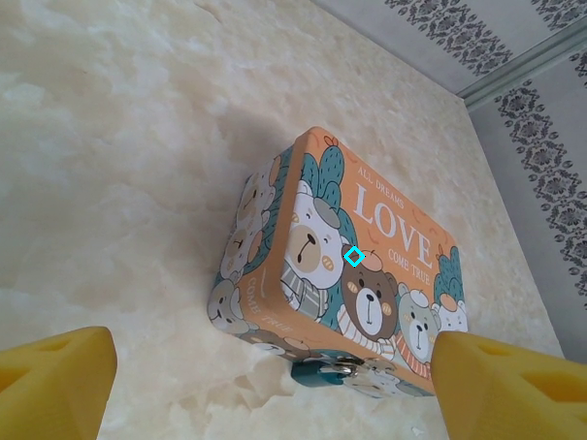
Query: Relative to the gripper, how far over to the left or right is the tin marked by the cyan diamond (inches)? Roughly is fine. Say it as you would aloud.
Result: Two inches right.
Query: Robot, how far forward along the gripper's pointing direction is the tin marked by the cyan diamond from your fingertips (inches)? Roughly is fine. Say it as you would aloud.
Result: Five inches.
